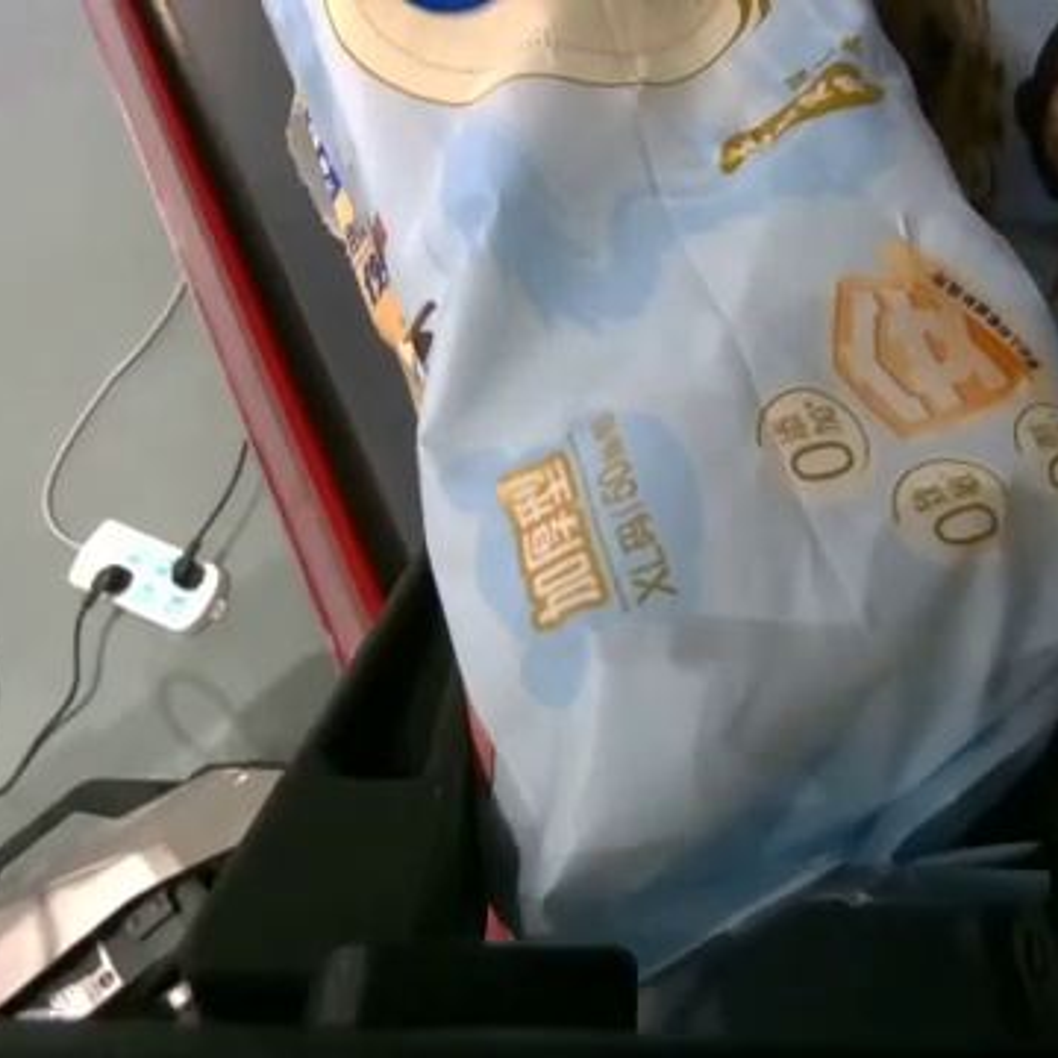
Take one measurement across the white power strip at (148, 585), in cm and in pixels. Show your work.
Actual size: about 8.9 cm
Edges: (136, 612), (167, 546)
Apparent size = sqrt((167 - 136)^2 + (612 - 546)^2) = 73 px
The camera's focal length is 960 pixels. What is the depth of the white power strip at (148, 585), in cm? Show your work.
Depth = focal length * actual size / apparent size = 960 * 8.9 / 73 = 117.0 cm
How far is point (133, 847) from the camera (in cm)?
86.0
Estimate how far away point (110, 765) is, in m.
1.12
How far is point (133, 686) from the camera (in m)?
1.14
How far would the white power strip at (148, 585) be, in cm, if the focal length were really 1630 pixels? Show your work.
Depth = focal length * actual size / apparent size = 1630 * 8.9 / 73 = 198.7 cm
